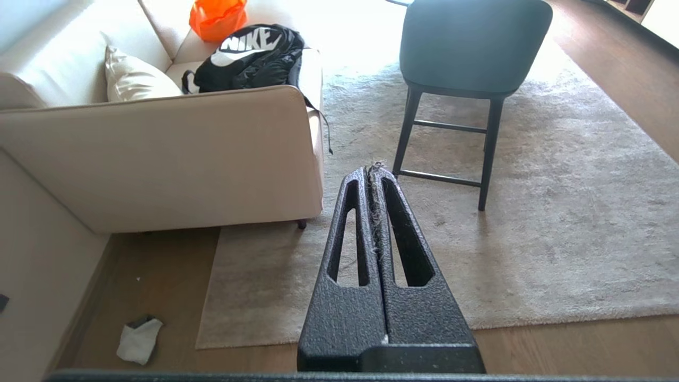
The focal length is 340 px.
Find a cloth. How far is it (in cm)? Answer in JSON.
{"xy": [139, 340], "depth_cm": 109.5}
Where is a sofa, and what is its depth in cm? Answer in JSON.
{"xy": [159, 154], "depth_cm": 97.4}
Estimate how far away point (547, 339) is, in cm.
105.7
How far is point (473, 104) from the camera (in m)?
1.824
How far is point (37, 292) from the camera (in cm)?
101.3
